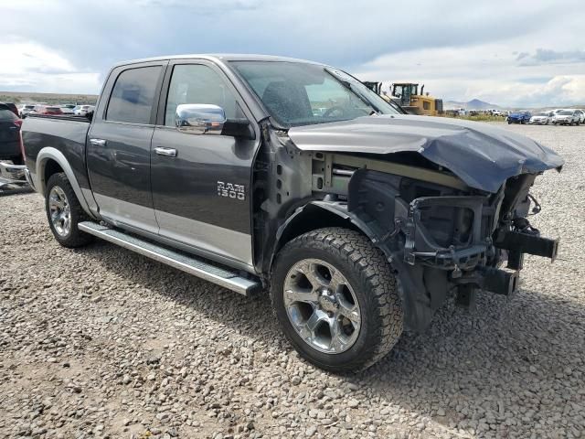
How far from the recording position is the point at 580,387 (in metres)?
2.97

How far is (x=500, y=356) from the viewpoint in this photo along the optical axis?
332 cm

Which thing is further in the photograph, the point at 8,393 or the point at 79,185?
the point at 79,185

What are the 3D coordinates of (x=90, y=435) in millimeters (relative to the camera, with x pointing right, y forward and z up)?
(-1077, 2602, -1149)

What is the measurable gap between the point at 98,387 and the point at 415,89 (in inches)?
1056

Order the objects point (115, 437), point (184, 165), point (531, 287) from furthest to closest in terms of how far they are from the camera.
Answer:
point (531, 287), point (184, 165), point (115, 437)

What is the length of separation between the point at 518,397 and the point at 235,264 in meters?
2.03

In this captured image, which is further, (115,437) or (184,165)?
(184,165)

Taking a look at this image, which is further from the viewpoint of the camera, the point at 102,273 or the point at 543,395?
the point at 102,273

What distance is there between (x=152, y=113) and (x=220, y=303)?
1711 mm

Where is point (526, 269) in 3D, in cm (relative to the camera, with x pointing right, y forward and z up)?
(231, 484, -49)

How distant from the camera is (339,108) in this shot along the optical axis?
12.7ft

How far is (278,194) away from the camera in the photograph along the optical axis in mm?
3268

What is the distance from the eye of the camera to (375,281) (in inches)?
108

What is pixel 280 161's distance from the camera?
3.22 metres

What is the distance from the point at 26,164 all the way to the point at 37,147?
0.48m

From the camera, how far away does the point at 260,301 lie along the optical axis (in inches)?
165

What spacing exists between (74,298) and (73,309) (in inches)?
9.7

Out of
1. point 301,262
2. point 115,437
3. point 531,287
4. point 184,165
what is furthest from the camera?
point 531,287

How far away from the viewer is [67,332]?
3.71 metres

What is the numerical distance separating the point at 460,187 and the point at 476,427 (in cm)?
130

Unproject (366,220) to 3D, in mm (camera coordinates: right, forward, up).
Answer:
(431, 2865, -8)

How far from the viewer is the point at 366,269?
277 cm
